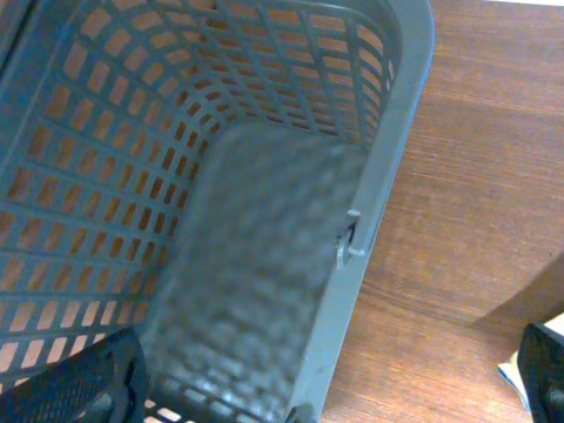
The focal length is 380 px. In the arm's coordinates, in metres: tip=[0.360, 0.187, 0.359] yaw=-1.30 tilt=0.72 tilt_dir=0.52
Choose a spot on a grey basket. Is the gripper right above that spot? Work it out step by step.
Grey basket: at (182, 136)
Where the gripper would land: (398, 312)
Error right in the picture ≈ -0.244 m
Error up in the picture ≈ 0.203 m
Picture right, in the arm's axes = (cos(yaw), sin(yaw)) = (cos(-1.30), sin(-1.30)) = (0.267, -0.964)
Picture up, in the arm's axes = (-sin(yaw), cos(yaw)) = (0.964, 0.267)
Move = error right × picture right + error up × picture up = -0.244 × (0.267, -0.964) + 0.203 × (0.964, 0.267) = (0.131, 0.289) m
Goal = tip + move = (0.360, 0.187) + (0.131, 0.289) = (0.491, 0.476) m
Length of the move = √(0.131² + 0.289²) = 0.317 m
Lined up (within 0.02 m)? 0.317 ≥ 0.02, so no
